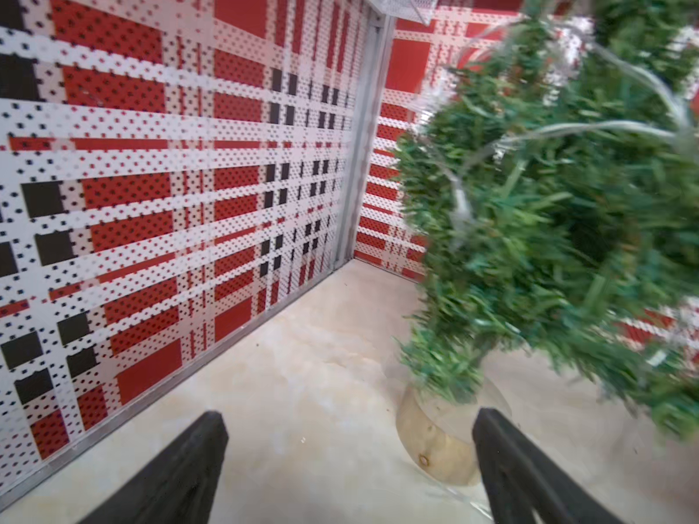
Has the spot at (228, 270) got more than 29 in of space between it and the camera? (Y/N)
N
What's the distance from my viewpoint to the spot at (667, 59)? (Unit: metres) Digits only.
0.148
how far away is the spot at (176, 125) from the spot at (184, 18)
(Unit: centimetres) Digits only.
7.7
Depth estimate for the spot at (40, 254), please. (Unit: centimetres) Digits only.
20.1
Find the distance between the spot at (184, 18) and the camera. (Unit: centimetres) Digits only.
23.4
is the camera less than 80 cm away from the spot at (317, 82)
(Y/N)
Y
